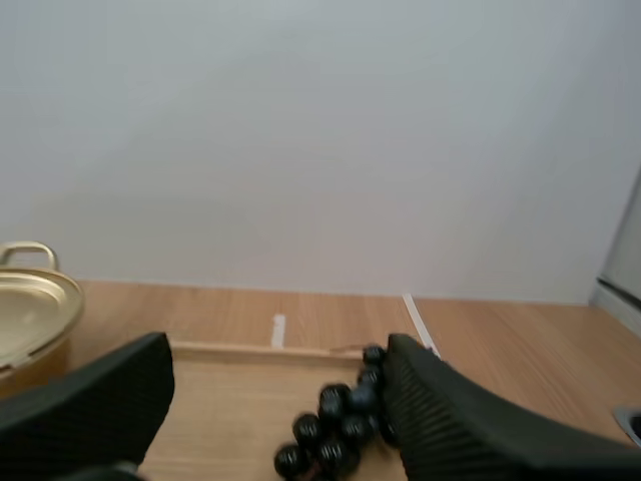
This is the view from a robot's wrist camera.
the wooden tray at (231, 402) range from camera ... 12 inches.
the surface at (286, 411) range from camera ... 12 inches.
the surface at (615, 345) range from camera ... 17 inches.
